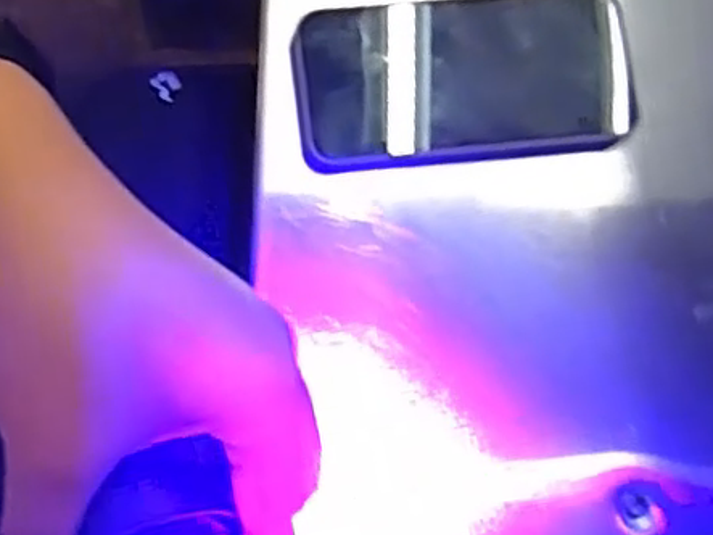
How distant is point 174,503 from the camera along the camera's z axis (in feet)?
0.935

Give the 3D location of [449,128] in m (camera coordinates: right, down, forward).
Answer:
(0.043, -0.067, 0.467)

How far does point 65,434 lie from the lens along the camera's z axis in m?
0.262

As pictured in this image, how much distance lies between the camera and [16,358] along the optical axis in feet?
0.851

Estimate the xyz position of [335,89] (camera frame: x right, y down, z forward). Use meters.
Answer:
(-0.011, -0.087, 0.467)

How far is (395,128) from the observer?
1.525 feet

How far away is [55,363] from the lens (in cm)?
26.1

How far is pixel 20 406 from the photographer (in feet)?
0.855

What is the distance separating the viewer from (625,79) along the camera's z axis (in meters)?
0.479

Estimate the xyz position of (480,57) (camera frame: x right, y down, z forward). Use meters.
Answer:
(0.059, -0.103, 0.474)

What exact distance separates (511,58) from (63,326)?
11.39 inches

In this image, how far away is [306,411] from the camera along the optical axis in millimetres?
286

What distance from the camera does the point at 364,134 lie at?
46.7 centimetres
